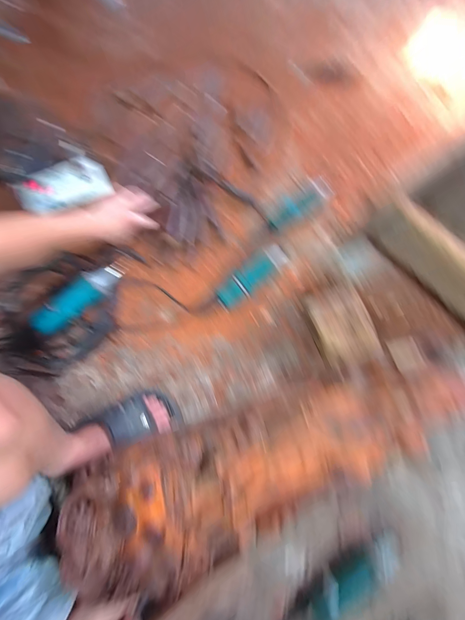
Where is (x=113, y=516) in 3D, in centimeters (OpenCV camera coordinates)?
(-15.2, 26.3, 32.9)

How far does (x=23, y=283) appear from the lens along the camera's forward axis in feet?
1.98

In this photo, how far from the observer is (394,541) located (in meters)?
0.44

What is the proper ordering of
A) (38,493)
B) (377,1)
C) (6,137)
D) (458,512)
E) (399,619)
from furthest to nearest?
1. (377,1)
2. (6,137)
3. (458,512)
4. (399,619)
5. (38,493)

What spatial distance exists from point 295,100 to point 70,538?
1.08 m

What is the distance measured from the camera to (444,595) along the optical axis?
445 mm

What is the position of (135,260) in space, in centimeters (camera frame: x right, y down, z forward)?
(-22.0, -11.1, 57.9)

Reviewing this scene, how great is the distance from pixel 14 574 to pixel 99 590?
4.20 inches

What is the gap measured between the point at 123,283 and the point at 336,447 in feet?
1.68

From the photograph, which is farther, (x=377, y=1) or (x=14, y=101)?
(x=377, y=1)

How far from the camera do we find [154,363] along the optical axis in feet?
1.83

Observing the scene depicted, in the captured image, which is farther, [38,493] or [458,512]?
[458,512]

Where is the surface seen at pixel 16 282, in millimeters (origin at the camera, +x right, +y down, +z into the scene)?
(-504, -64, 599)

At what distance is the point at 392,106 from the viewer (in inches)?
29.27

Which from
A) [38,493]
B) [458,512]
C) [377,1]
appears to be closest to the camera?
[38,493]

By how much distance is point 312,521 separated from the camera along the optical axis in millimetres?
498

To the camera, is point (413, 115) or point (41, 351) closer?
point (41, 351)

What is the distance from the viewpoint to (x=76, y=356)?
561mm

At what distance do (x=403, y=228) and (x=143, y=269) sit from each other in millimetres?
540

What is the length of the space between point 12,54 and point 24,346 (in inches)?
36.91

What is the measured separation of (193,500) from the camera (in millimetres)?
357

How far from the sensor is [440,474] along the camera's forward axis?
0.51 meters

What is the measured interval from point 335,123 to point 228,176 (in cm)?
41.3
